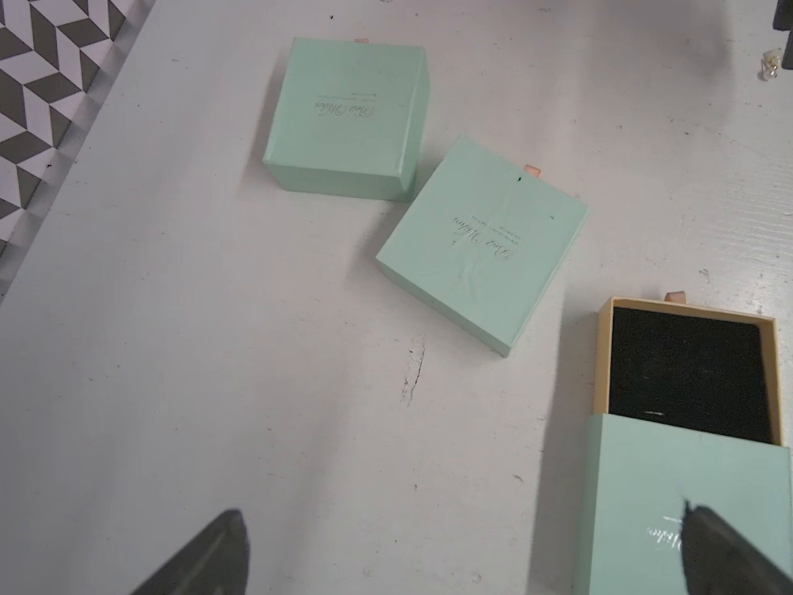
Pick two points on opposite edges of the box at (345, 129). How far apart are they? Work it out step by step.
Physical size ~ 9.3 cm
Edges: (339, 194), (354, 42)
Size in the image = sqrt((354 - 339)**2 + (194 - 42)**2) = 153 px
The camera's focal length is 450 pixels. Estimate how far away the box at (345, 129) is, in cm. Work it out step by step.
Distance = focal length * physical size / size in the image = 450 * 9.3 / 153 = 27.4 cm
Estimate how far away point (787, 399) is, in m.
0.251
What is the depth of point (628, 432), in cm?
21.9
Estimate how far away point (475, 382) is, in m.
0.263
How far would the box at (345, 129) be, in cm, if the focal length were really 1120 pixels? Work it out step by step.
Distance = focal length * physical size / size in the image = 1120 * 9.3 / 153 = 68.1 cm
